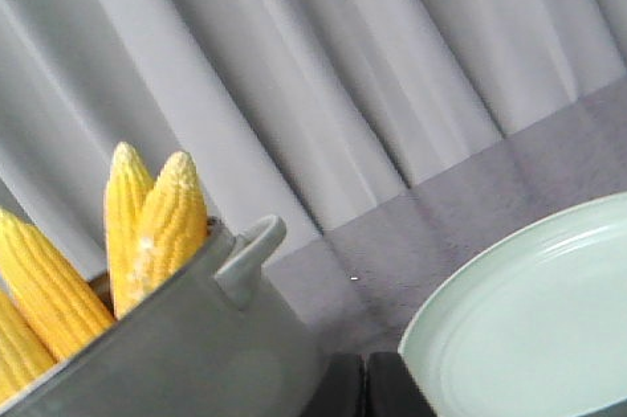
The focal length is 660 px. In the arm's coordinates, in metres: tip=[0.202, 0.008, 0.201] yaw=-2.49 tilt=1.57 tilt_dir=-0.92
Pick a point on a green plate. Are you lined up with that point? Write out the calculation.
Green plate: at (603, 310)
Going straight down, the gripper lands: below the image
Error right in the image ≈ 0.067 m
Error up in the image ≈ 0.200 m
Image right, in the arm's axes = (cos(yaw), sin(yaw)) = (cos(-2.49), sin(-2.49)) = (-0.795, -0.606)
Image up, in the arm's axes = (-sin(yaw), cos(yaw)) = (0.606, -0.795)
Move = error right * image right + error up * image up = 0.067 * (-0.795, -0.606) + 0.200 * (0.606, -0.795) = (0.068, -0.200) m
Goal = tip + move = (0.202, 0.008) + (0.068, -0.200) = (0.270, -0.192) m
Length of the move = sqrt(0.068^2 + (-0.200)^2) = 0.211 m
Lined up (within 0.02 m)? 0.211 >= 0.02, so no
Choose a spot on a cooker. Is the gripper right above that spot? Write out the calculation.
Cooker: at (169, 389)
Going straight down, the gripper lands: below the image
Error right in the image ≈ -0.135 m
Error up in the image ≈ 0.169 m
Image right, in the arm's axes = (cos(yaw), sin(yaw)) = (cos(-2.49), sin(-2.49)) = (-0.795, -0.606)
Image up, in the arm's axes = (-sin(yaw), cos(yaw)) = (0.606, -0.795)
Move = error right * image right + error up * image up = -0.135 * (-0.795, -0.606) + 0.169 * (0.606, -0.795) = (0.210, -0.053) m
Goal = tip + move = (0.202, 0.008) + (0.210, -0.053) = (0.412, -0.045) m
Length of the move = sqrt(0.210^2 + (-0.053)^2) = 0.217 m
Lined up (within 0.02 m)? 0.217 >= 0.02, so no
